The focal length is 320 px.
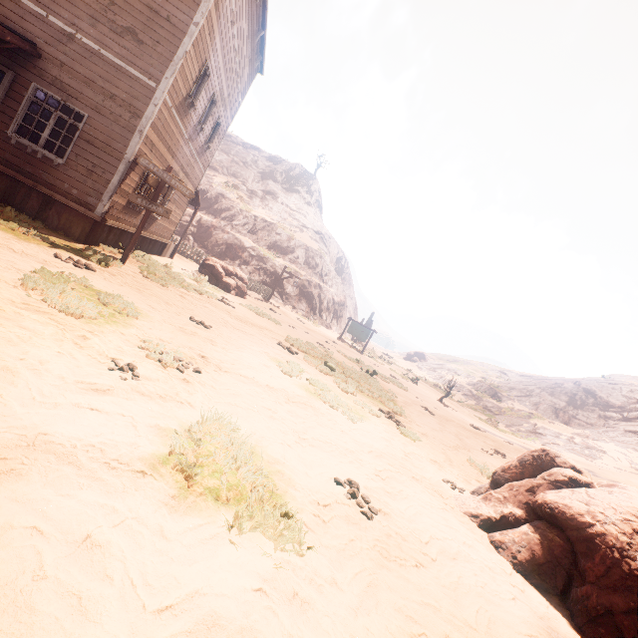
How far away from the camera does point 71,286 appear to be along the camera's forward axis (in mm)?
5832

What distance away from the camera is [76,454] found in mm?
2393

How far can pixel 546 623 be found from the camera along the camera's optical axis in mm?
3506

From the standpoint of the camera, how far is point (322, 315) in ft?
103

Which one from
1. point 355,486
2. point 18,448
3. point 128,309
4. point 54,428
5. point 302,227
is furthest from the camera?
point 302,227

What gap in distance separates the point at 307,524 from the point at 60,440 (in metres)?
2.20

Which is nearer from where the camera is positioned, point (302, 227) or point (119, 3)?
point (119, 3)

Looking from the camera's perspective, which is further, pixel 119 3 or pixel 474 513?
pixel 119 3

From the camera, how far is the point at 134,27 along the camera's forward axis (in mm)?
8695

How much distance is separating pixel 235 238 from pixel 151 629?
1108 inches

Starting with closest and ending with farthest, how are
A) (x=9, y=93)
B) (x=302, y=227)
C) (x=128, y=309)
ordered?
(x=128, y=309), (x=9, y=93), (x=302, y=227)

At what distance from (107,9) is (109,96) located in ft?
7.02

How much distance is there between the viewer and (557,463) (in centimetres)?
566

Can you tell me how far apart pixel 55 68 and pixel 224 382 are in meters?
9.95

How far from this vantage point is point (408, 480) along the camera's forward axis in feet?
17.5

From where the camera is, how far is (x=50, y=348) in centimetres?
354

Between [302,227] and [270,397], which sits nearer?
[270,397]

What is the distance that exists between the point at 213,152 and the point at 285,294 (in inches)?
520

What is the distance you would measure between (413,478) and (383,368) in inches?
711

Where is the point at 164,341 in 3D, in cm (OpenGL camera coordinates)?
(-273, -40, -565)

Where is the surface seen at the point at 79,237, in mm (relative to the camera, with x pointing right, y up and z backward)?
(-6958, 2358, -9258)

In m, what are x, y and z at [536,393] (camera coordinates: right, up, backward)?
(24.01, -8.18, -35.16)

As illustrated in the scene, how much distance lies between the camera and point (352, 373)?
40.8 feet
